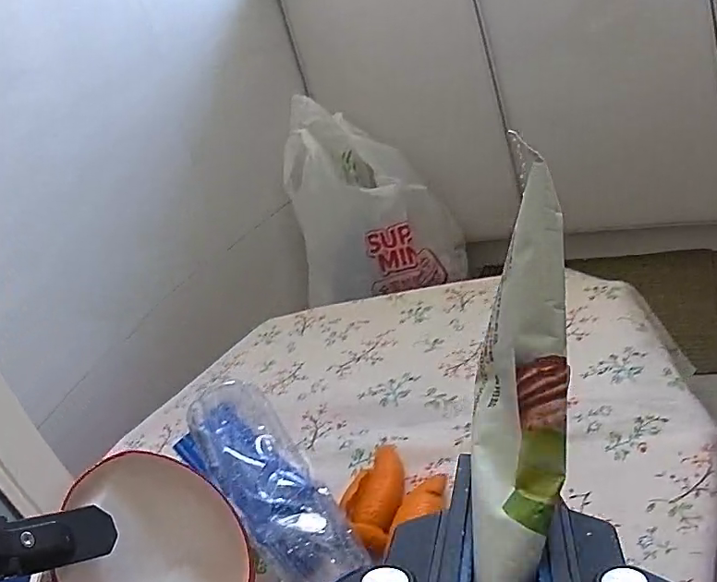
- spatial distance the surface at column 638, row 100 to the surface at column 587, row 176: 0.181 m
- the surface at column 638, row 100 depth estimate: 0.865 m
- point-to-point distance the surface at column 680, row 212–the surface at column 627, row 462: 0.768 m
- the surface at column 599, row 111 depth: 0.910 m
- depth reading for the surface at column 253, row 113: 1.042 m
- estimated 3D distance, the surface at column 253, row 113 to the surface at column 444, row 241: 0.448 m
- the surface at column 444, row 241 depth value: 1.092 m
- the surface at column 680, row 212 camera depth: 0.930 m
